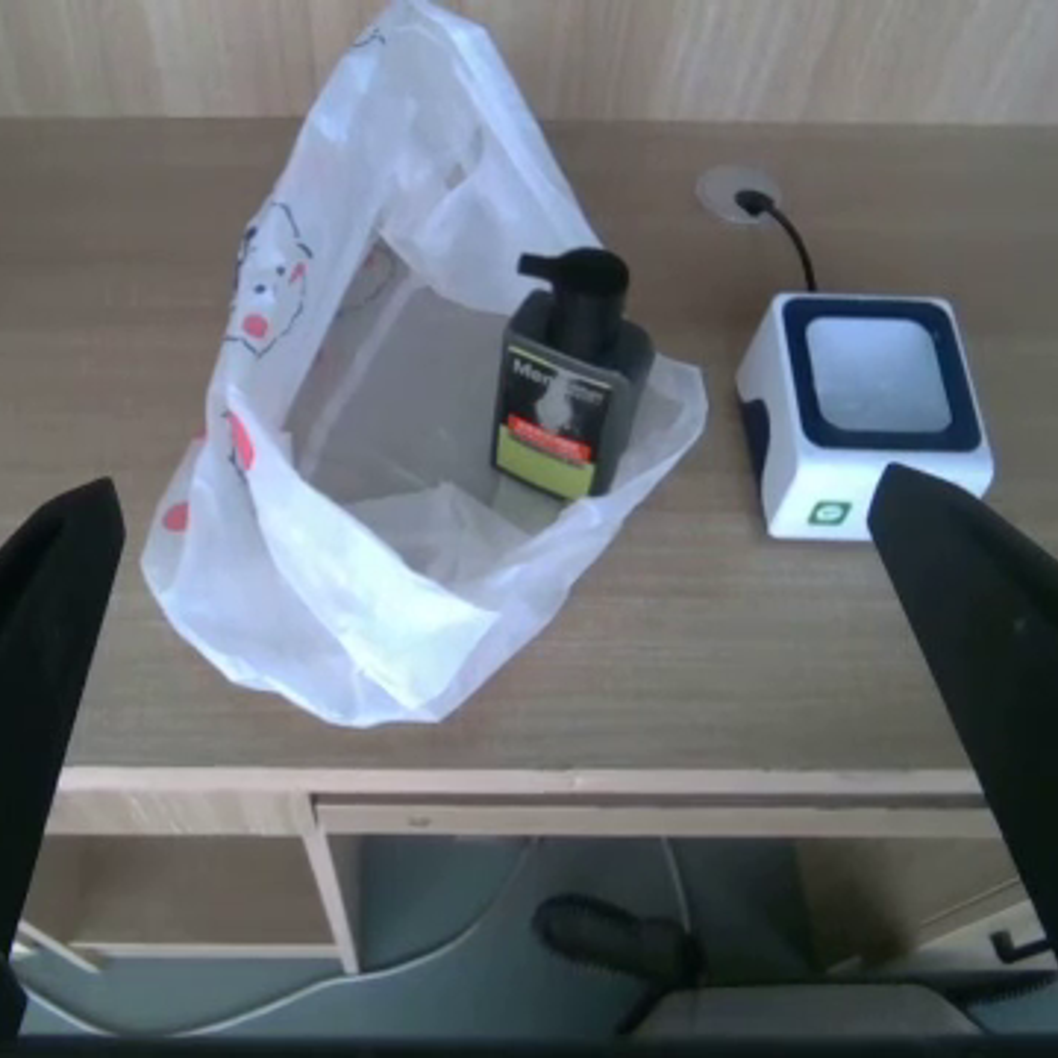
> Is the horizontal gap from the bag located at (360, 568) to the right edge bigger than half the image width?
yes
> To move the bag located at (360, 568) toward the middle of the image, do I slide it left or right?
right
